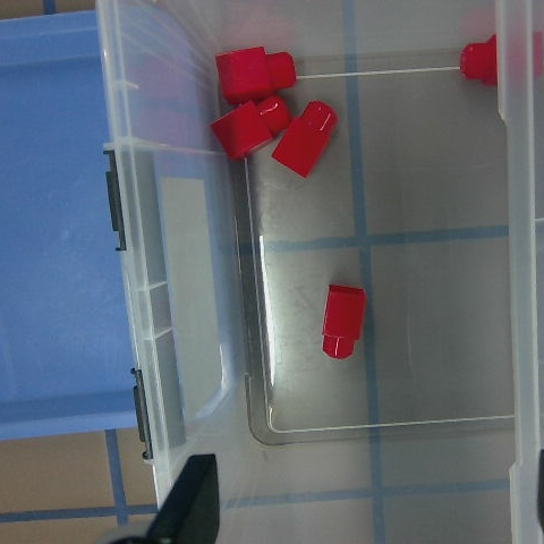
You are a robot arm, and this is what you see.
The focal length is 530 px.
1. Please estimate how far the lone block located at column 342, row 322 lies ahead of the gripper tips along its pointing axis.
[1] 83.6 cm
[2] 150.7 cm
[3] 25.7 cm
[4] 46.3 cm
[3] 25.7 cm
